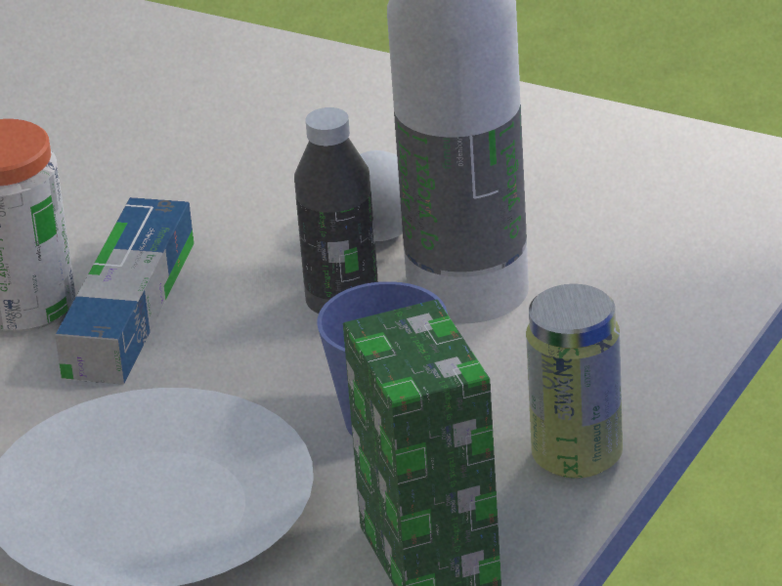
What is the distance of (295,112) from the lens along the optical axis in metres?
2.483

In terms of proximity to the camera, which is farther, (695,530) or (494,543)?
(695,530)

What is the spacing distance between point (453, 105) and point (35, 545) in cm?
40.9

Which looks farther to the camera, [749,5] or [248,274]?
[749,5]

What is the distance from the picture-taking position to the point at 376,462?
1.954 metres

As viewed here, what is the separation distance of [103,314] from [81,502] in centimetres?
17.1

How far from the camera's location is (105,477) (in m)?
2.099

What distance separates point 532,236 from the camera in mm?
2315

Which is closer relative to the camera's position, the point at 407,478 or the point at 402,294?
the point at 407,478

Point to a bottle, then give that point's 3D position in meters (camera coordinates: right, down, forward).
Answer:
(333, 210), at (-0.040, -0.058, 2.193)

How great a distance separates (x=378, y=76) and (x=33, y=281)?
0.417 m

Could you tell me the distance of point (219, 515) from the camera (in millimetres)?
2058

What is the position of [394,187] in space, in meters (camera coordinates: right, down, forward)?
(0.002, -0.077, 2.282)

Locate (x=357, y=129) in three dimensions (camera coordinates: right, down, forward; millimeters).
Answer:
(-26, -128, 2456)

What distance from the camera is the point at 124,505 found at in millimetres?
2072

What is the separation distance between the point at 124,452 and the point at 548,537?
301 millimetres

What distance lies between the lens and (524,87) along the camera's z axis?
2.494 meters

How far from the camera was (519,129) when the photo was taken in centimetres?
217.4
